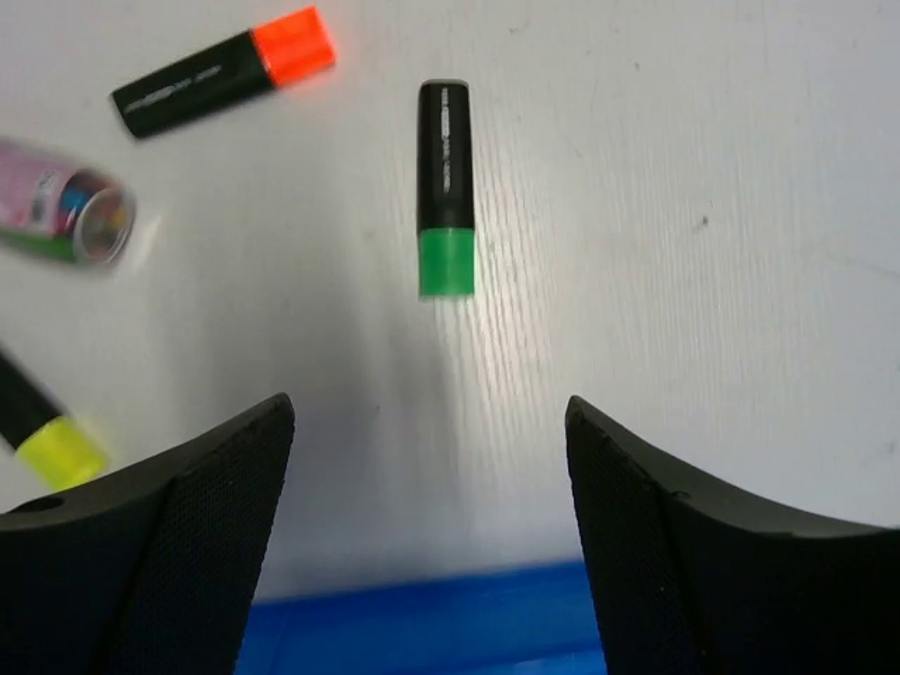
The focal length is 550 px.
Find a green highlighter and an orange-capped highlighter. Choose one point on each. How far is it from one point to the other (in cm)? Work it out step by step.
Green highlighter: pixel (445, 218), depth ≈ 26.6 cm
Orange-capped highlighter: pixel (273, 55), depth ≈ 25.2 cm
Gap in the image plane ≈ 10.7 cm
Depth gap = 26.6 − 25.2 = 1.4 cm
Total distance = √(gap in the image plane² + depth gap²) = √(10.7² + 1.4²) = 10.8 cm
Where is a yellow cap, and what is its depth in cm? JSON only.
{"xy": [58, 450], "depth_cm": 26.1}
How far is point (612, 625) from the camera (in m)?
0.11
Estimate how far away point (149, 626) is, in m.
0.08
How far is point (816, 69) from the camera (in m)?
0.29
